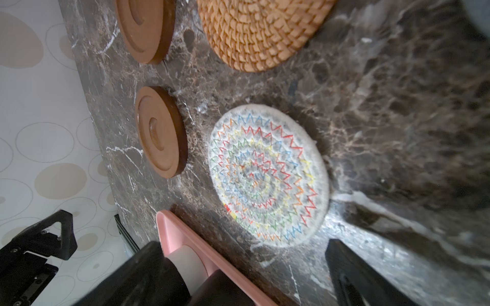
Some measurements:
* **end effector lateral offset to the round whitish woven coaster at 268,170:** Right by 0.7 inches.
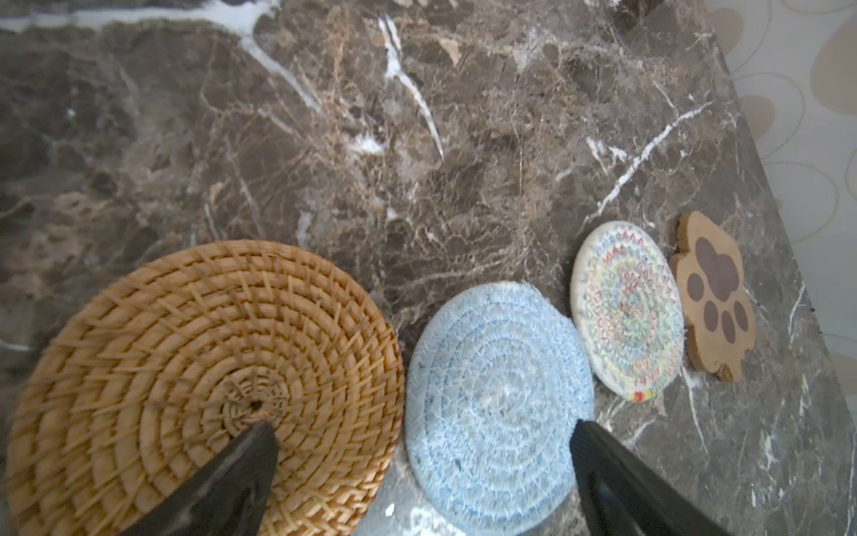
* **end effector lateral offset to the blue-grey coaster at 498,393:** Right by 1.4 inches.
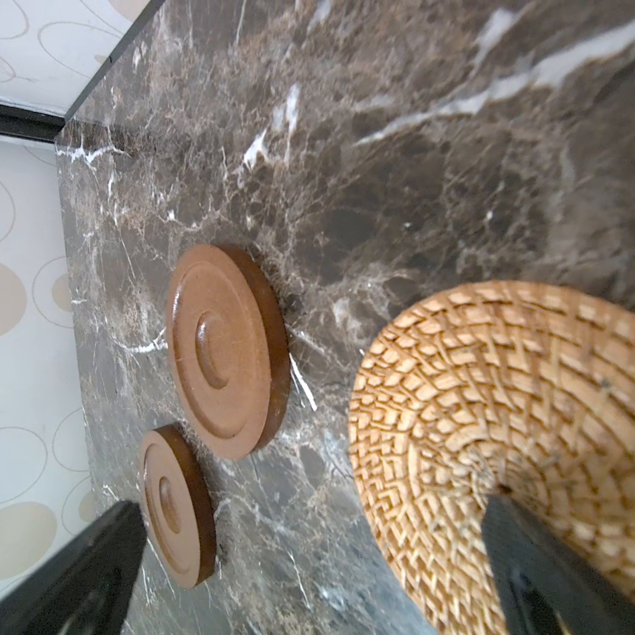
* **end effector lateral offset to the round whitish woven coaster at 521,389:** Right by 2.1 inches.
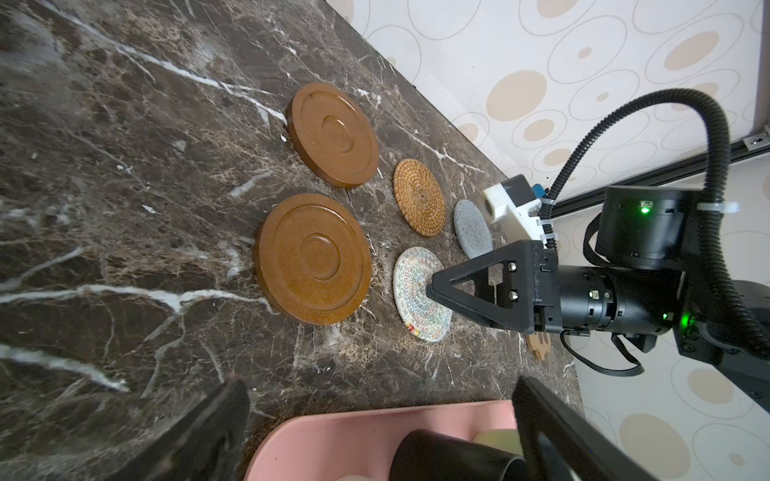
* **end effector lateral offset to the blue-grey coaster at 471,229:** Right by 6.1 inches.
